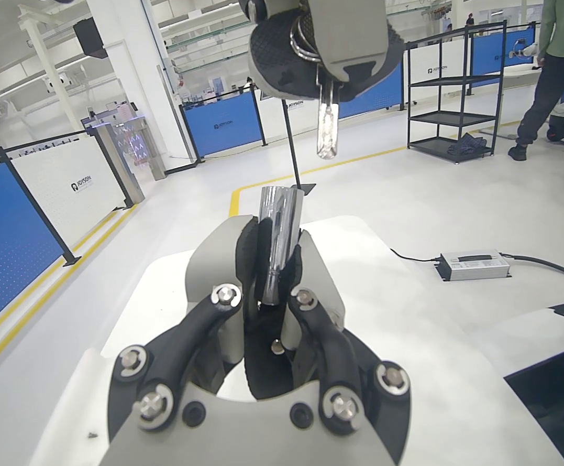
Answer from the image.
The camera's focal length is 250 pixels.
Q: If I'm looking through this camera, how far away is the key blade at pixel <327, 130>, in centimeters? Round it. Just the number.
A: 11
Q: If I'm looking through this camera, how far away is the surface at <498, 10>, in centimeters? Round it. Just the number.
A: 499
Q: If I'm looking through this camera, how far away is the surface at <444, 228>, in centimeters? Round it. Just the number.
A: 167
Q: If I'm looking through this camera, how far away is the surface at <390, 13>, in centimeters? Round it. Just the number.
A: 550
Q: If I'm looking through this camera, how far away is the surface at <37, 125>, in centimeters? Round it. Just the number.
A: 415
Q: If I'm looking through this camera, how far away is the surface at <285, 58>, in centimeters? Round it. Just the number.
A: 10
